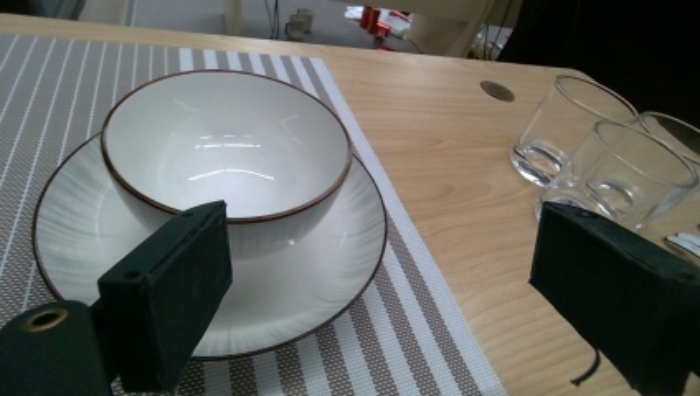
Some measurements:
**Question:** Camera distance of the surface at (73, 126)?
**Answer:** around 25.1 centimeters

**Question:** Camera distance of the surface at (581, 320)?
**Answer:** around 8.2 centimeters

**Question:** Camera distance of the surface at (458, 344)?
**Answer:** around 20.8 centimeters

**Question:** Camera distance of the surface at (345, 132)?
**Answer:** around 19.8 centimeters

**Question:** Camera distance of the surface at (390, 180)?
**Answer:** around 29.4 centimeters

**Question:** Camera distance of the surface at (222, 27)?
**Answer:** around 182.4 centimeters

